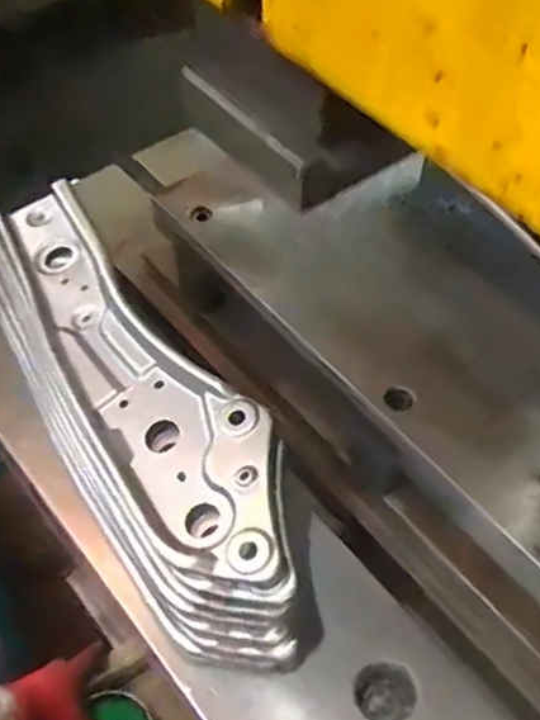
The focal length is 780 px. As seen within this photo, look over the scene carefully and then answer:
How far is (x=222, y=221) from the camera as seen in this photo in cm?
67.8

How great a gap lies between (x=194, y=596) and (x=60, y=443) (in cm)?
17.8

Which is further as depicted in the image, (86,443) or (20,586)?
(20,586)

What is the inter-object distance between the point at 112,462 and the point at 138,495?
45mm

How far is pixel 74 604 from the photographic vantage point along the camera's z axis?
145.5cm

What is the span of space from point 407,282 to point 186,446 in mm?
201

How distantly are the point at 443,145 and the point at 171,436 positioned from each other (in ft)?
1.269

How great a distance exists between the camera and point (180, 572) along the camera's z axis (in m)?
0.504

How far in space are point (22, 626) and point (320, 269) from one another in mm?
1065

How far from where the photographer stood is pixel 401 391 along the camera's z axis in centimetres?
55.9

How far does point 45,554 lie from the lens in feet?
4.649

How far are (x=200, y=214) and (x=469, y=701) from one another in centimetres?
44.7

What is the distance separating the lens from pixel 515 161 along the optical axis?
20.8cm

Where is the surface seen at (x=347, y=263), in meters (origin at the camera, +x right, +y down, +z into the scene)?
(0.069, -0.085, 0.684)

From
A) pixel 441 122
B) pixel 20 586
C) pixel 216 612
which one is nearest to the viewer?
pixel 441 122

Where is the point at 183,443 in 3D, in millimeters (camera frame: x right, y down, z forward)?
(-63, 60, 564)

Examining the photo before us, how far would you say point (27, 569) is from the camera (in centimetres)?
141.5

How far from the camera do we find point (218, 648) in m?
0.549

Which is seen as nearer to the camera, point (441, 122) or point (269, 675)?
point (441, 122)

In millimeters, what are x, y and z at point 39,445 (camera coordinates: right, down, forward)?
(-274, 102, 935)

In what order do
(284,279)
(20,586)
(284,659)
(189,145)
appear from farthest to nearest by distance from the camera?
(20,586) > (189,145) > (284,279) > (284,659)

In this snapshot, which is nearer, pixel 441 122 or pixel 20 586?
pixel 441 122

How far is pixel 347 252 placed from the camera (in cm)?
68.1
